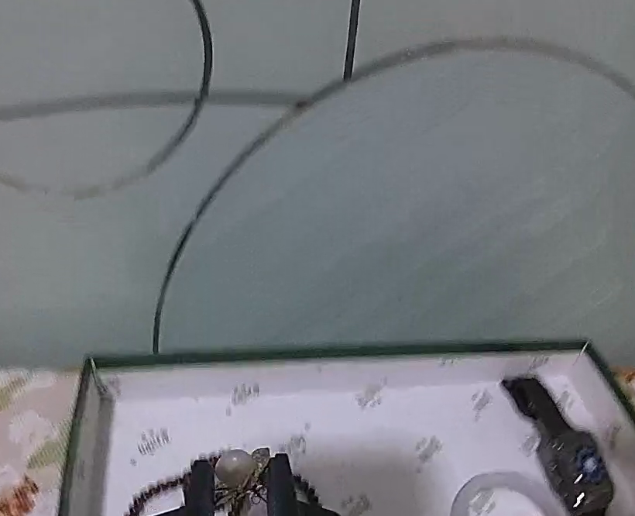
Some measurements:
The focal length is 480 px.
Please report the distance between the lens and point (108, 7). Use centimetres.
18.8
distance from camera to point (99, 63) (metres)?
0.202
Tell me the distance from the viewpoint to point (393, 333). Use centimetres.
32.9
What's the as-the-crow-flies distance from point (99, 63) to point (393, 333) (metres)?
0.251
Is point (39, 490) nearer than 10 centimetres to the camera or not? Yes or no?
no
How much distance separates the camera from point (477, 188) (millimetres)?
278
